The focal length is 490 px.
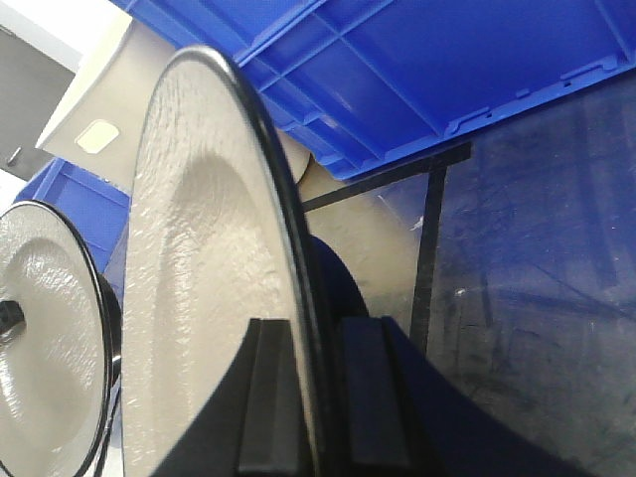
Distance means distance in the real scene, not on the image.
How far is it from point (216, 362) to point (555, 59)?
0.954 feet

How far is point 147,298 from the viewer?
242mm

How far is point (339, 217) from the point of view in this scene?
18.87 inches

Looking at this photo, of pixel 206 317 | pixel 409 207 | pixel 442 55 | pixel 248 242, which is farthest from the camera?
pixel 409 207

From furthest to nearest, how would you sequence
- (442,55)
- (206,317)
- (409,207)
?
(409,207), (442,55), (206,317)

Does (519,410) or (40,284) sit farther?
(40,284)

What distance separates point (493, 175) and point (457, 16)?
113 millimetres

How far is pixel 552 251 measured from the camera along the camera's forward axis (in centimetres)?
29.4

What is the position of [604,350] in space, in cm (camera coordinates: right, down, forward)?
(14.2, 6.3, 24.6)

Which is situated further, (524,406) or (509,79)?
(509,79)

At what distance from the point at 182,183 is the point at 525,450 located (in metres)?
0.17

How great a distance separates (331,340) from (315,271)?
0.046 feet

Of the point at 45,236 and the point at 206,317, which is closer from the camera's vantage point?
the point at 206,317

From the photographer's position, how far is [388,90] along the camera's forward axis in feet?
1.27

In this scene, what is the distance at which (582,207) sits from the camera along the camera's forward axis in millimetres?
295

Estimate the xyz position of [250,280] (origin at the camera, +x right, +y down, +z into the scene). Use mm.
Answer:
(-24, 21, 178)

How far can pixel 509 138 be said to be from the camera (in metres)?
0.37

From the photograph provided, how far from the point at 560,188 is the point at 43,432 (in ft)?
1.39

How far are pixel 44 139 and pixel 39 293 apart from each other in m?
0.19

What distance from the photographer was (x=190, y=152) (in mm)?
191

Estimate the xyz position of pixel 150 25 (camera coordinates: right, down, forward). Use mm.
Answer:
(-127, -150, 375)

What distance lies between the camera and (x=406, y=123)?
16.26 inches

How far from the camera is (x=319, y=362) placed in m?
0.09
